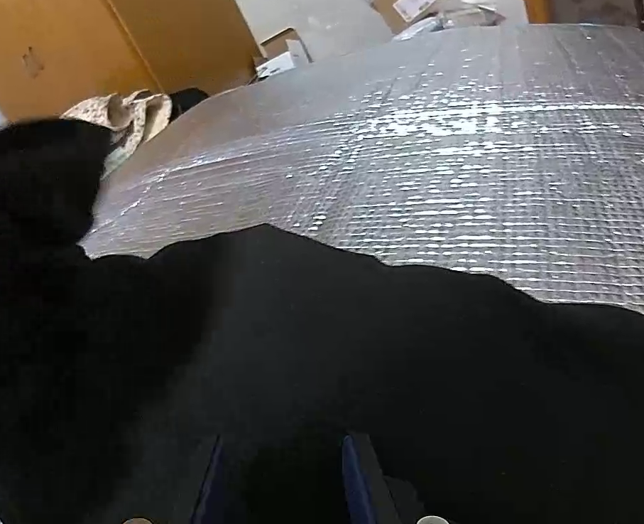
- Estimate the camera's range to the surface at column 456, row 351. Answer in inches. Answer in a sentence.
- The surface at column 456, row 351 lies at roughly 5.3 inches from the camera.
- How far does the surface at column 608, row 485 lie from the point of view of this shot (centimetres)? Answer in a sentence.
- In camera coordinates, the surface at column 608, row 485 has a depth of 8.7 centimetres.
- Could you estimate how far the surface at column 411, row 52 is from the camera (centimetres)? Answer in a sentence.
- Looking through the camera, the surface at column 411, row 52 is about 47.3 centimetres away.
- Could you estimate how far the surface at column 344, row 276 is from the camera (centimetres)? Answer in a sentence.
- Relative to the camera, the surface at column 344, row 276 sits at a depth of 18.2 centimetres.
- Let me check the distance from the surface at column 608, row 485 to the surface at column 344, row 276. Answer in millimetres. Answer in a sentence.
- Measured in 3D, the distance from the surface at column 608, row 485 to the surface at column 344, row 276 is 127 millimetres.
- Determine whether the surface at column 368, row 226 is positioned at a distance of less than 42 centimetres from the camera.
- yes
